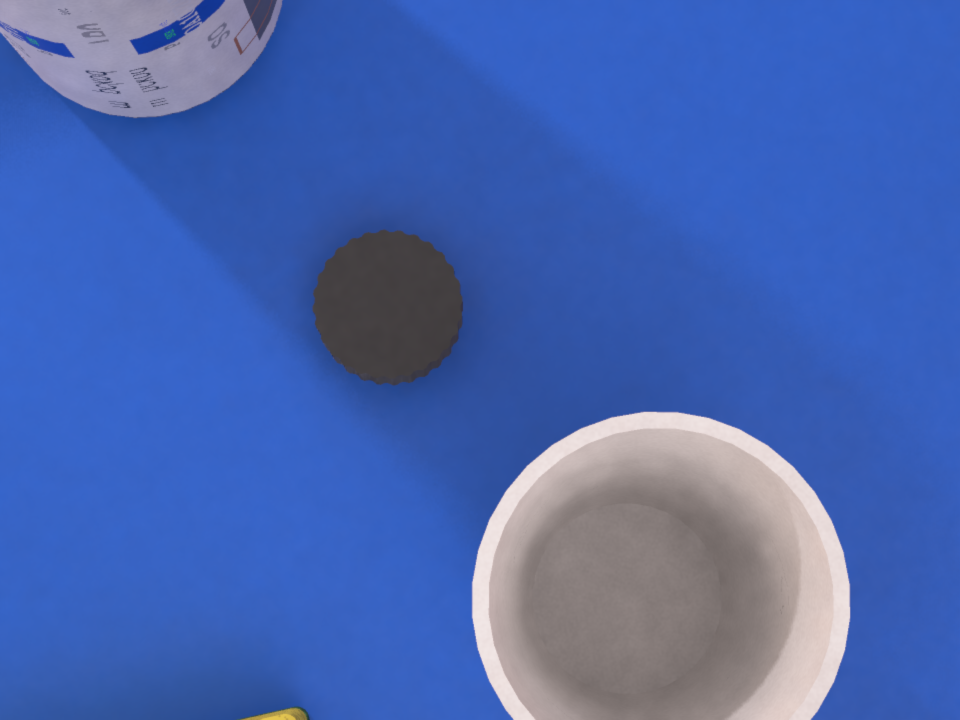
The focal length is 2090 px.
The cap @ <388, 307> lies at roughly 465 mm from the camera.
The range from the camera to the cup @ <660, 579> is 470 mm.
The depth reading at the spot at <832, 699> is 471 mm.
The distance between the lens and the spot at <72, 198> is 484 mm.
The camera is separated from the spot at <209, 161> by 485 mm.
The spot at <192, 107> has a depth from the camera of 482 mm.
